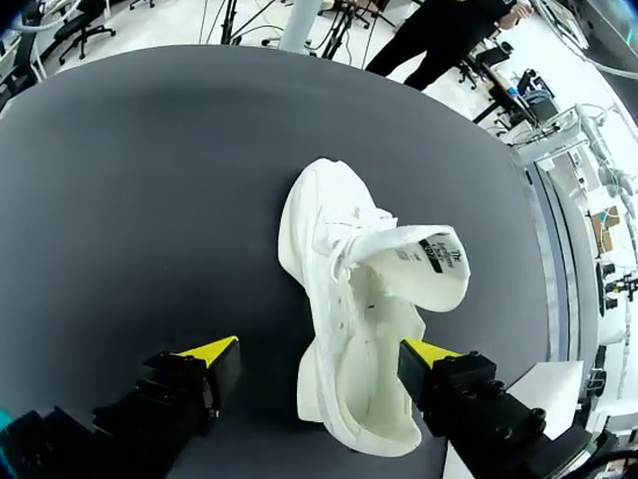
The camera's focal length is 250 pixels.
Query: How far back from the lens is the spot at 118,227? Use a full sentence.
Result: The spot at 118,227 sits 201 mm from the camera.
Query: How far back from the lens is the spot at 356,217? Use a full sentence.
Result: The spot at 356,217 sits 208 mm from the camera.
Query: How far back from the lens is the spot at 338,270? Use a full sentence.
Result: The spot at 338,270 sits 163 mm from the camera.
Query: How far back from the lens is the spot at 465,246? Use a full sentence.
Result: The spot at 465,246 sits 359 mm from the camera.
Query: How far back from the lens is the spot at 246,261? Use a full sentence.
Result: The spot at 246,261 sits 241 mm from the camera.
